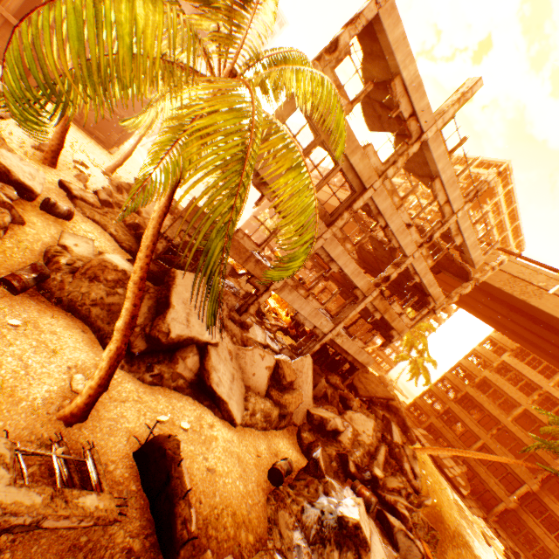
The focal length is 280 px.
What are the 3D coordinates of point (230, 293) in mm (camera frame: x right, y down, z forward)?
(-2150, 628, 12180)

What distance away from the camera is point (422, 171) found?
46.2 ft

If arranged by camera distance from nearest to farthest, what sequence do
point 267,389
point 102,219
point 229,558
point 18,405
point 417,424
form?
point 18,405 → point 229,558 → point 267,389 → point 102,219 → point 417,424

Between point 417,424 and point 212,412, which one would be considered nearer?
point 212,412

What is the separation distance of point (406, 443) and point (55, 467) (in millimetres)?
22475

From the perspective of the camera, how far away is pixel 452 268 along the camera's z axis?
19.5m

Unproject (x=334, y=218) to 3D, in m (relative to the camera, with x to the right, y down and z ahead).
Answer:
(2.39, -2.66, 12.24)

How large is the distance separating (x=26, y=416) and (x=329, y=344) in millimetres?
13391

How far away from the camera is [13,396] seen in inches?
207

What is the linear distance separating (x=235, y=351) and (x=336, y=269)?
6.17 m

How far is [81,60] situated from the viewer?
9.57ft

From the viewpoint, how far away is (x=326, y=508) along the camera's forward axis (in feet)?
25.8

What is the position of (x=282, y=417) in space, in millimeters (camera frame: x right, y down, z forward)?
(124, 5623, 11352)

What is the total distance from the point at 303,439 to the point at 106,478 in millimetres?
8298

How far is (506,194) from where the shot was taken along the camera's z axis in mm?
54031

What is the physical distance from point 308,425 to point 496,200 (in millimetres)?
58468

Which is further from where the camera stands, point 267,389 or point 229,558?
point 267,389

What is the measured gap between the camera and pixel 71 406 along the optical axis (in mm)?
5492

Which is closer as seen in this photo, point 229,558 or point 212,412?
point 229,558

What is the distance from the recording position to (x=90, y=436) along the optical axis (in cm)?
564

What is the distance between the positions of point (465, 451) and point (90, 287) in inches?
873

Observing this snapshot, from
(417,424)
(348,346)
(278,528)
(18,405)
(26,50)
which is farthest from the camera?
(417,424)

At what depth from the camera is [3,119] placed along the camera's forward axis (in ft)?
39.1
